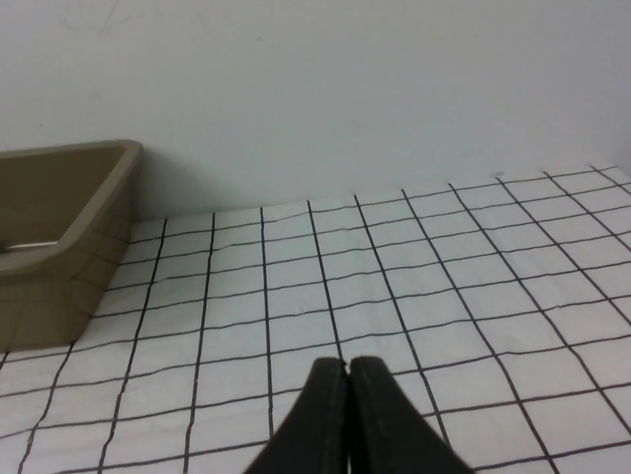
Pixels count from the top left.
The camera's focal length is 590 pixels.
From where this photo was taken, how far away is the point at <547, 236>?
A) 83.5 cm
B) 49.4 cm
B
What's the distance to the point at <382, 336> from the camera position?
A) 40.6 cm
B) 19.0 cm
A
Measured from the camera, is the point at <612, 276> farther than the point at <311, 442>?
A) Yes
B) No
A
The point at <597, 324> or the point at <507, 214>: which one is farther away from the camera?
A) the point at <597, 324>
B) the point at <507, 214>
B
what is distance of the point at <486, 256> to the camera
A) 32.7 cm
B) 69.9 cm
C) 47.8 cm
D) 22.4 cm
C
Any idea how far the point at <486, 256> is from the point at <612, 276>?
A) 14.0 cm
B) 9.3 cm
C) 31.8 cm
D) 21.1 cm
B
